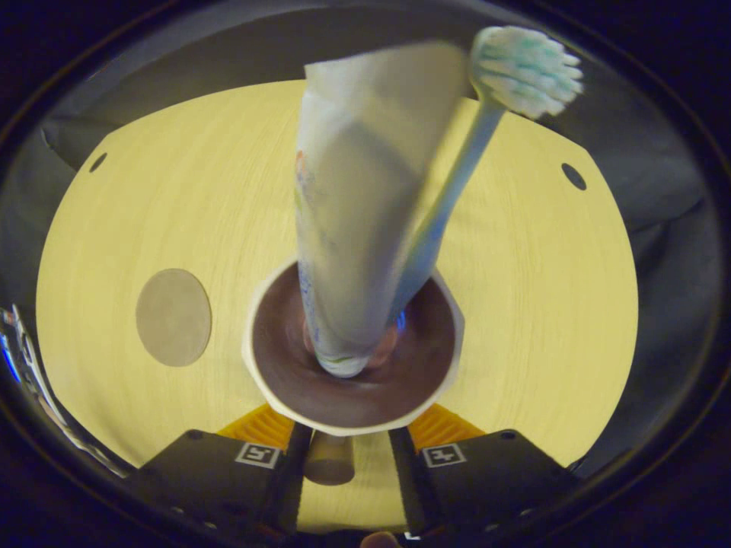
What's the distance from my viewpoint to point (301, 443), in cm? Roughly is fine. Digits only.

7

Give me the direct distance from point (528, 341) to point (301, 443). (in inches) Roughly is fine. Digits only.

8

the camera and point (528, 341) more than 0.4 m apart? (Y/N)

N.

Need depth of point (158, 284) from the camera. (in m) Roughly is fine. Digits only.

0.16

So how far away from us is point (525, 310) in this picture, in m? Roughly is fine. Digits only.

0.17

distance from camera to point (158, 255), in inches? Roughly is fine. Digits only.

6

